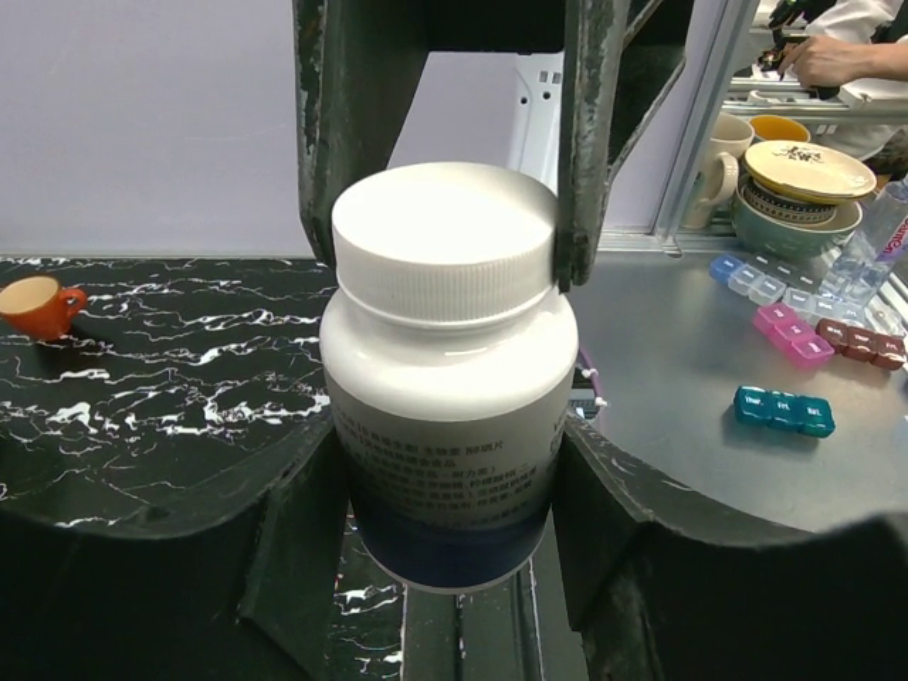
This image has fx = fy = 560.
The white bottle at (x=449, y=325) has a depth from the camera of 0.086 meters.
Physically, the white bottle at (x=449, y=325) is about 0.092 meters in length.
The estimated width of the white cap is 0.035 meters.
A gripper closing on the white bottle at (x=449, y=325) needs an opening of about 0.045 meters.
